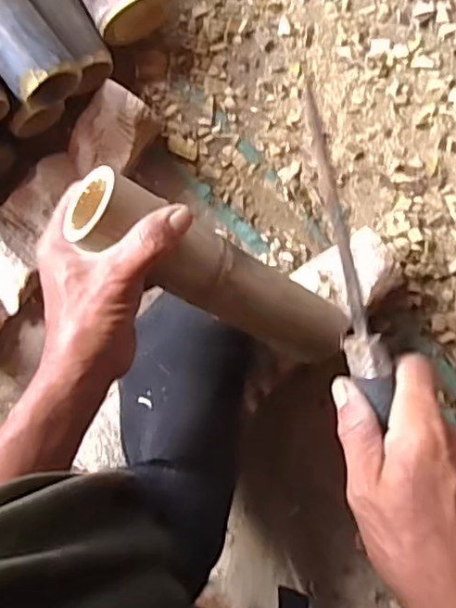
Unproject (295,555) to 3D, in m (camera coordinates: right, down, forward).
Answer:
(0.057, 0.214, 0.606)

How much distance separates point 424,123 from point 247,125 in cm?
18.0

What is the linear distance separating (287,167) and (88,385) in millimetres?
315

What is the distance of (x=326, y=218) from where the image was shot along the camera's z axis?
0.609 metres

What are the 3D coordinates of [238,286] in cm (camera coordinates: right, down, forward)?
(0.7, -1.7, 46.1)

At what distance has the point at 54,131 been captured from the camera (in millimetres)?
595

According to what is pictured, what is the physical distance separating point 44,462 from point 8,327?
237mm

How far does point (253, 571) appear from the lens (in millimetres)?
608

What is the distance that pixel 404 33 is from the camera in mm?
604

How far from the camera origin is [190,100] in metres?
0.597

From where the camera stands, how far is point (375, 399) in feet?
1.335

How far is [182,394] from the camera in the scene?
20.09 inches

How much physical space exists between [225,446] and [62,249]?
215 mm

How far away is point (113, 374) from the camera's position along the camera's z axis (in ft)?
1.398

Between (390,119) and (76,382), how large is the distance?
0.413 metres

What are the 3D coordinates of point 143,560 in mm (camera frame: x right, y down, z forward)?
(-40, 110, 303)

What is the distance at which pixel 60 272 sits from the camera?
403mm

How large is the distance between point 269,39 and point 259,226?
197 mm
